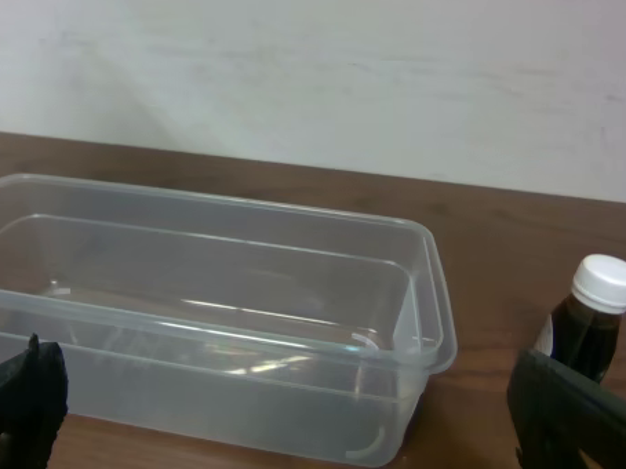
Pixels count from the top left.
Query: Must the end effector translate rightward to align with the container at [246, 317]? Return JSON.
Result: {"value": false}
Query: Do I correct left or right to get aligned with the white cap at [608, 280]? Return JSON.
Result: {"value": "right"}
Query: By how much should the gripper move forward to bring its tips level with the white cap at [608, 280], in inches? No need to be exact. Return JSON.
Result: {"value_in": 5}
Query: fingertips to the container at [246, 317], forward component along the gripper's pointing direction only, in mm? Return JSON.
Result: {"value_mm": 218}
